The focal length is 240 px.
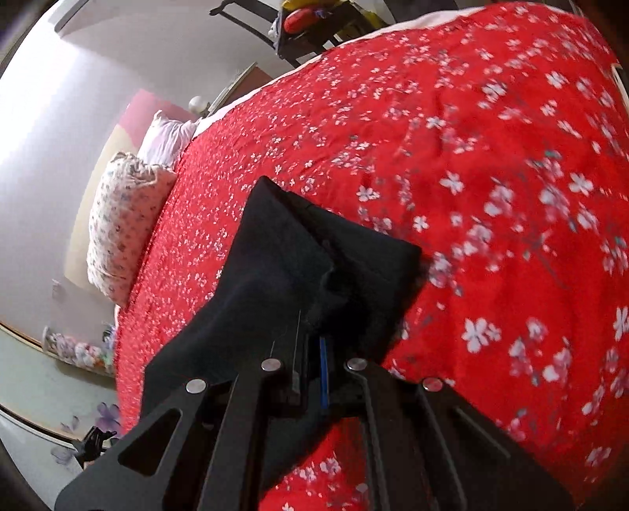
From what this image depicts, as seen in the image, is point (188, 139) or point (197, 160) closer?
point (197, 160)

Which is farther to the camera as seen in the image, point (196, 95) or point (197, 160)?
point (196, 95)

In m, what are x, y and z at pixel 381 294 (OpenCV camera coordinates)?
(0.027, 0.016, 0.095)

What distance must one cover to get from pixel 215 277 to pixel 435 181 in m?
0.222

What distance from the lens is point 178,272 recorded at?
35.3 cm

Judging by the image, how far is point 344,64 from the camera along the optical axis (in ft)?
0.724

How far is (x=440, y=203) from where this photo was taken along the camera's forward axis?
0.294ft

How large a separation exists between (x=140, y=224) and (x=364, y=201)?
987 mm

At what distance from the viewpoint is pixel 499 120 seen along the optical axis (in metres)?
0.071

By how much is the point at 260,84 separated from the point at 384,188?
1498 mm

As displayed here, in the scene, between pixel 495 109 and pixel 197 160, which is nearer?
pixel 495 109

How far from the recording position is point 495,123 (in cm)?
7.3

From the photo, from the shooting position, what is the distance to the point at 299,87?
27.7 cm

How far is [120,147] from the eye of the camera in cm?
104.5

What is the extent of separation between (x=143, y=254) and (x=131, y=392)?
56.5 cm

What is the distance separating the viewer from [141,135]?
1.086 meters

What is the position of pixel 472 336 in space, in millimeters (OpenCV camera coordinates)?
(52, 26, 64)
